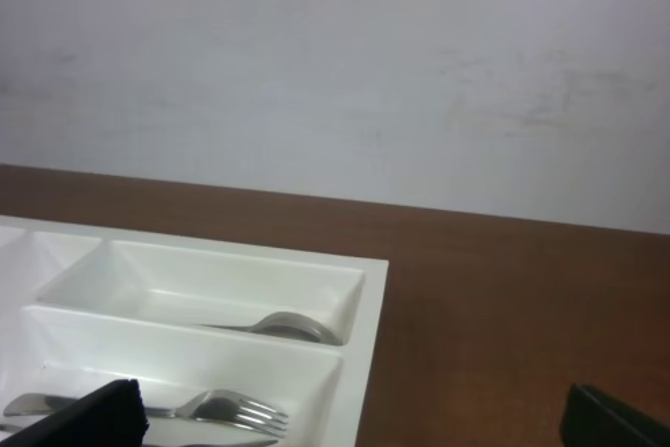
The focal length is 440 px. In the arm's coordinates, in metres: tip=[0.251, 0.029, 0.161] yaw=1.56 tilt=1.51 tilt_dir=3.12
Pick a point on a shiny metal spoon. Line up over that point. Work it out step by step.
Shiny metal spoon: at (286, 324)
Where the gripper would land: below the picture
Offset right in the picture ≈ -0.047 m
Offset up in the picture ≈ 0.227 m
Picture right, in the arm's axes = (cos(yaw), sin(yaw)) = (cos(1.56), sin(1.56)) = (0.011, 1.000)
Picture up, in the arm's axes = (-sin(yaw), cos(yaw)) = (-1.000, 0.011)
Move = offset right × picture right + offset up × picture up = -0.047 × (0.011, 1.000) + 0.227 × (-1.000, 0.011) = (-0.228, -0.045) m
Goal = tip + move = (0.251, 0.029) + (-0.228, -0.045) = (0.023, -0.016) m
Length of the move = √((-0.228)² + (-0.045)²) = 0.232 m
Lined up before moving (within 0.02 m)? 0.232 ≥ 0.02, so no
